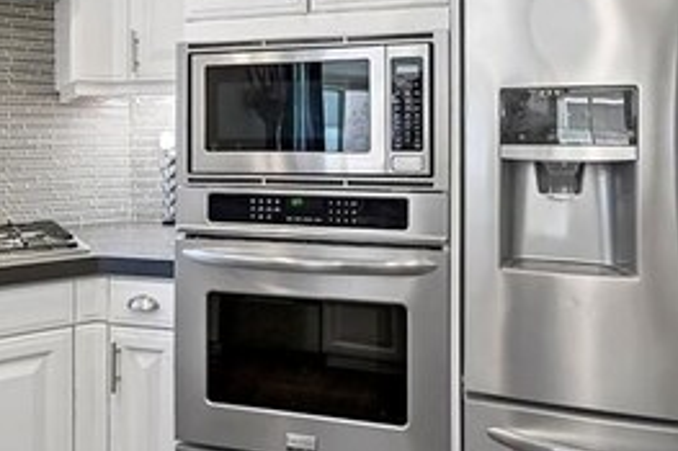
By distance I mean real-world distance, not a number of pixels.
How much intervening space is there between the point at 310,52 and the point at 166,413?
107 cm

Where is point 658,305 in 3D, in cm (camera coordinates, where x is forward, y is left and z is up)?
(151, -60, -14)

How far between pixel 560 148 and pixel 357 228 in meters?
0.55

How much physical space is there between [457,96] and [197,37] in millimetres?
754

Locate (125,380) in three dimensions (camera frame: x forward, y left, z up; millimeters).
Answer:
(2161, 612, -428)

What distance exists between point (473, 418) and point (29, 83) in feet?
6.44

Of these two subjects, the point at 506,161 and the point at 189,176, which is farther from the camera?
the point at 189,176

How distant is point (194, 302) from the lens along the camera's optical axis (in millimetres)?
2028

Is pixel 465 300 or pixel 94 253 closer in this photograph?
pixel 465 300

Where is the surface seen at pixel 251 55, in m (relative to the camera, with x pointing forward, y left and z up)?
(1.93, 0.23, 0.45)

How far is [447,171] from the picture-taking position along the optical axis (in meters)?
1.79

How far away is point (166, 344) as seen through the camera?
83.6 inches

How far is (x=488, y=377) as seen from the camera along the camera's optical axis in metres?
1.66

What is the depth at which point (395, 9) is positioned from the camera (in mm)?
1843

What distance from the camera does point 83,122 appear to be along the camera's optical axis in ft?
9.22

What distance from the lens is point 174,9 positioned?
2445 millimetres

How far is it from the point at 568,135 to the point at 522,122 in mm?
95

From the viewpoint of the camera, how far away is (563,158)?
1.52 m

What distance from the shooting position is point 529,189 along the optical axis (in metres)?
1.60

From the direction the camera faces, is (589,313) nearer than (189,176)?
Yes

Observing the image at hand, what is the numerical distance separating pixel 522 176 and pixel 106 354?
128cm
